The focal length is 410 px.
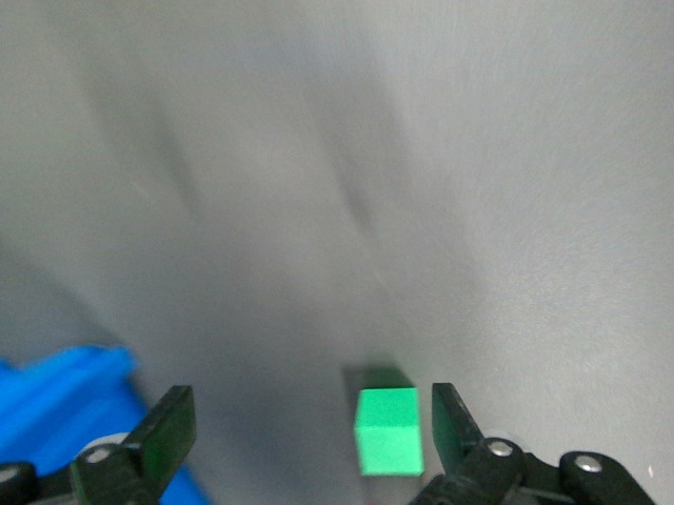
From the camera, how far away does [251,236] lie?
24.1cm

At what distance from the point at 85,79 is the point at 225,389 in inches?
8.30

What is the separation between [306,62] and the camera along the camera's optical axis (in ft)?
0.660

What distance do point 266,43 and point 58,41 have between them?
0.392 ft

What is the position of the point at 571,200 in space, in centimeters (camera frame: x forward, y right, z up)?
(20.1, 11.5, 2.8)

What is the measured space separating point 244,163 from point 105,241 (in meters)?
0.112

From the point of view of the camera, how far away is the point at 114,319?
11.13 inches

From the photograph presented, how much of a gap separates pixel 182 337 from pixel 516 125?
0.239 meters

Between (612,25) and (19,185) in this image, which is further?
(19,185)

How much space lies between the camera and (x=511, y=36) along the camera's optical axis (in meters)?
0.181

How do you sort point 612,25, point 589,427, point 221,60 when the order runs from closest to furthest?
point 612,25
point 221,60
point 589,427

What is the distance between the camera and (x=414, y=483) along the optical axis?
0.285m

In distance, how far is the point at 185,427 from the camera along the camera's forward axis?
0.470ft

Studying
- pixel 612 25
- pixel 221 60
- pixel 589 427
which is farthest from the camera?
pixel 589 427

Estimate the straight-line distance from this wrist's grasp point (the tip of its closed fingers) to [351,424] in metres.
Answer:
0.125

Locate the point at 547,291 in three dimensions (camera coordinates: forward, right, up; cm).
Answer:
(22.0, 11.2, -1.9)

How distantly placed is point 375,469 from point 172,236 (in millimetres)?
185

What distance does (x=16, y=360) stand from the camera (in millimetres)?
316

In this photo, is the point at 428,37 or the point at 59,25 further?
the point at 59,25

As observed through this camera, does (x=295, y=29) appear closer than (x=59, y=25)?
Yes

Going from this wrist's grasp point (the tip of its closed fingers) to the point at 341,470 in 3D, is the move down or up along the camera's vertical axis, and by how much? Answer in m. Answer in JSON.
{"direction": "down", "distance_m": 0.092}

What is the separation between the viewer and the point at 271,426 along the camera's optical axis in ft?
0.952

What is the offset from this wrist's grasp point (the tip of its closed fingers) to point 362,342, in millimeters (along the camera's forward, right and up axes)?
(88, 24, 9)

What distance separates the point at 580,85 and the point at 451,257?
100 mm

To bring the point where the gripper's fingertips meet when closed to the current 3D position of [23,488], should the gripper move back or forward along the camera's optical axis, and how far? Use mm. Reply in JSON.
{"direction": "back", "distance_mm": 69}

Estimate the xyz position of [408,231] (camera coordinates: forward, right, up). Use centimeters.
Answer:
(22.2, 3.7, 1.4)

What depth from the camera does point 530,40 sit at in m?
0.181
